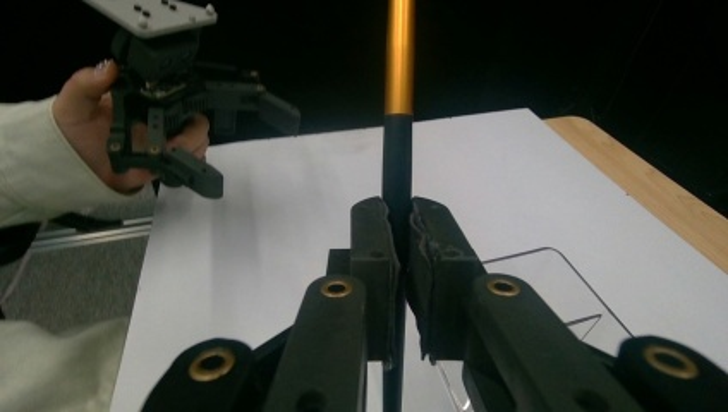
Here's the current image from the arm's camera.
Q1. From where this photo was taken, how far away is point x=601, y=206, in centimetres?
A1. roughly 39.0cm

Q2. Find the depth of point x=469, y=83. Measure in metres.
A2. roughly 1.145m

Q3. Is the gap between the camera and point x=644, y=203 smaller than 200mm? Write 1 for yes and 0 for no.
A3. 0

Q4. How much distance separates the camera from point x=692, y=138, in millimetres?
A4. roughly 1260mm

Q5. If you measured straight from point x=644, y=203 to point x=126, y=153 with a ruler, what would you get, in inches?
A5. roughly 20.0in

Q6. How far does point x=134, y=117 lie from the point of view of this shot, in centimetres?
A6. roughly 26.3cm

